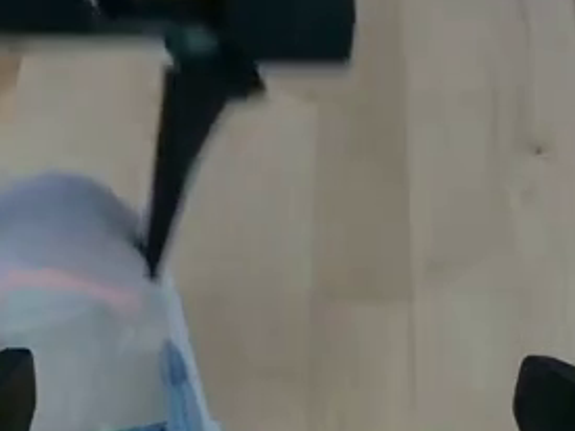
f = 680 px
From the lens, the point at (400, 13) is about 16.9 inches away.
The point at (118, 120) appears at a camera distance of 15.7 inches.
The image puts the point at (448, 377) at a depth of 12.2 inches.
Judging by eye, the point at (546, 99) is 15.3 inches from the camera.
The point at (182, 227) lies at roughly 14.1 inches from the camera.
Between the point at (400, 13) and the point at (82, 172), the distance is 8.4 inches.
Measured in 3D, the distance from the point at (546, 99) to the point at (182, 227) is 8.2 inches.
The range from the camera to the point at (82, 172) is 15.0 inches.
